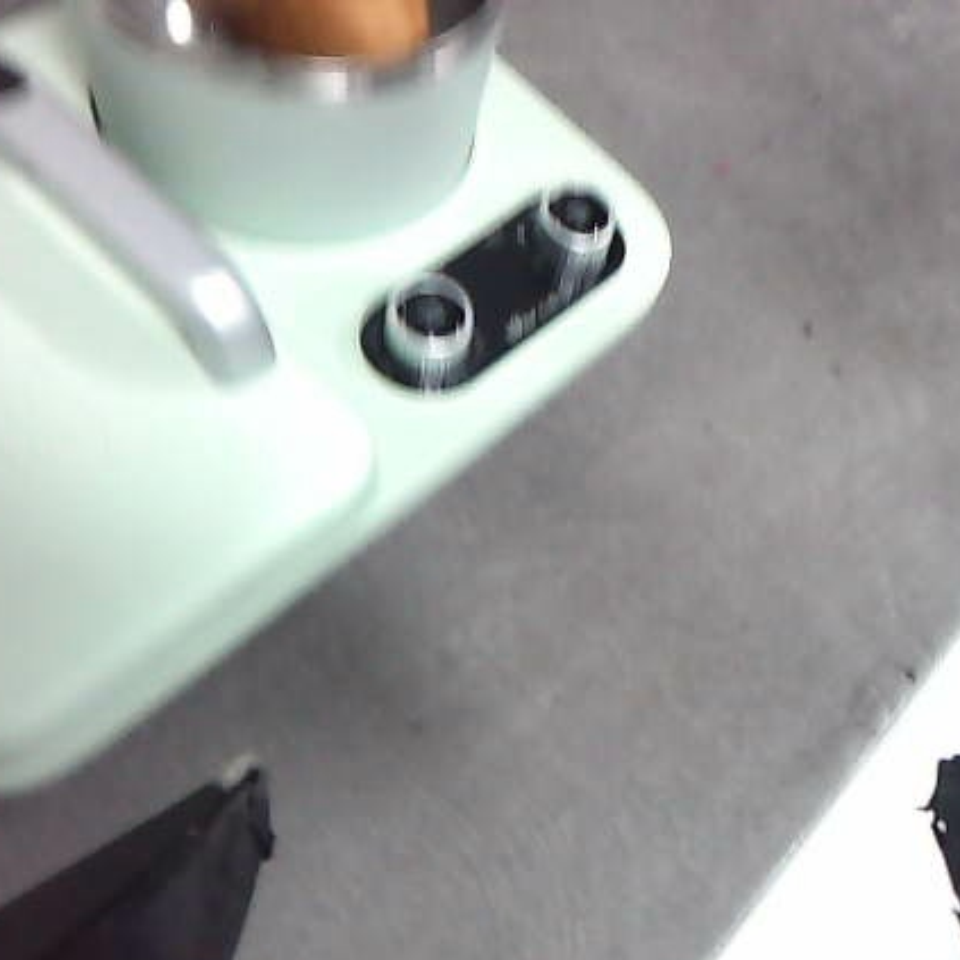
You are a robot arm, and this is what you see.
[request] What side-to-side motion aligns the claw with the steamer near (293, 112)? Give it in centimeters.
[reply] 10.3 centimeters left
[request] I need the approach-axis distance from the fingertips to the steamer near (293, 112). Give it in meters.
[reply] roughly 0.265 meters
